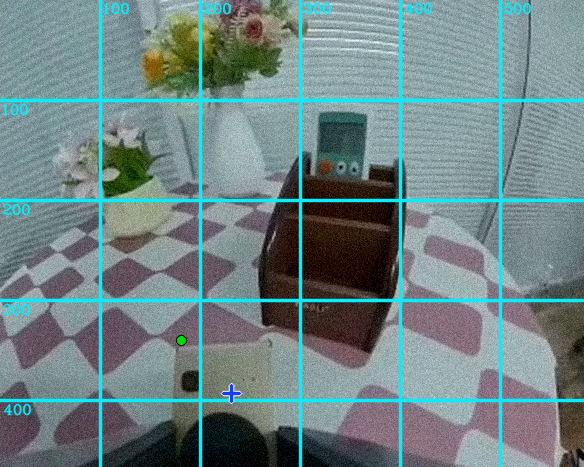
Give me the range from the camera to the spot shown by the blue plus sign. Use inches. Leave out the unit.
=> 3.2
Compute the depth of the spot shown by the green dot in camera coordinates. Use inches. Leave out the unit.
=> 8.2
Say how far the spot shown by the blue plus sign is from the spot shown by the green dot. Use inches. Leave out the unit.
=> 6.1
